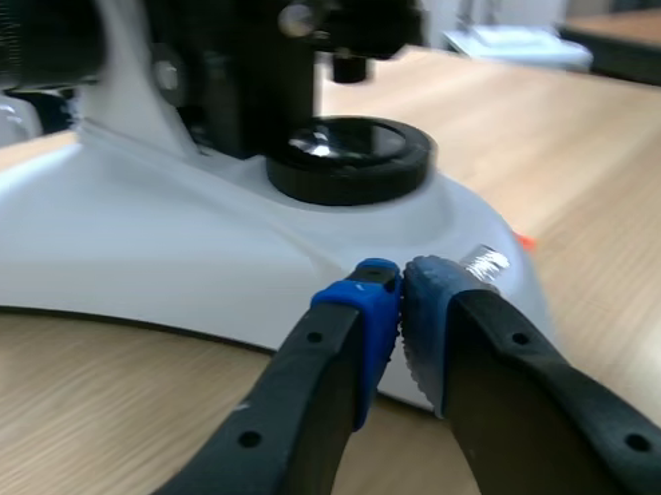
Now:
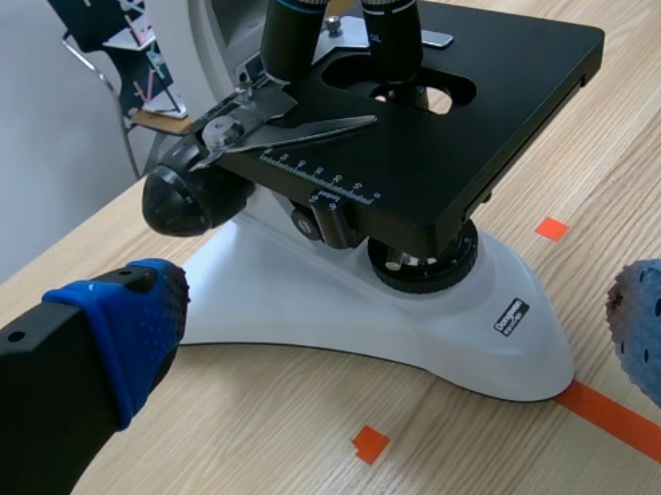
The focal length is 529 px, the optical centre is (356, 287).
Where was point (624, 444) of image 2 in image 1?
out of view
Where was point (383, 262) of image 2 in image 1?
[283, 157]
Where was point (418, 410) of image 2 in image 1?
hidden
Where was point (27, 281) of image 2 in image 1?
out of view
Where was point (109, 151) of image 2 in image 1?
hidden
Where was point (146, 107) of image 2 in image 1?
hidden
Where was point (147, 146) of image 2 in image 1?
hidden
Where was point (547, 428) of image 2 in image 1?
hidden
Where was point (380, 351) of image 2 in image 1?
[257, 320]
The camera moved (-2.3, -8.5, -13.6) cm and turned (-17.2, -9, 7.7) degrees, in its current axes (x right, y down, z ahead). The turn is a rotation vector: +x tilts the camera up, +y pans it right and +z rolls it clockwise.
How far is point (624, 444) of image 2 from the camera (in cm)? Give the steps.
Match in image 1: out of view, so can't triangulate
Estimated depth ≈ 29.7 cm
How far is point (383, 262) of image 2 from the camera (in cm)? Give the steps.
Match in image 1: (283, 157)
Lens distortion: small
With the camera's turn undone = (283, 157) rotated by (17.2, 9, -7.7) degrees = (333, -20)
Parallax in y = -20 − 262 = -282 px
Pixels from centre = -20 − 287 = -307 px
Depth = (focal length × move down − pixels from centre × move ahead) ÷ parallax = (529 × (-8.5) − (-307) × (-13.6)) ÷ (-282) = (-4496.5 − 4175.2) ÷ (-282) = -8671.7 ÷ (-282) = 30.8 cm
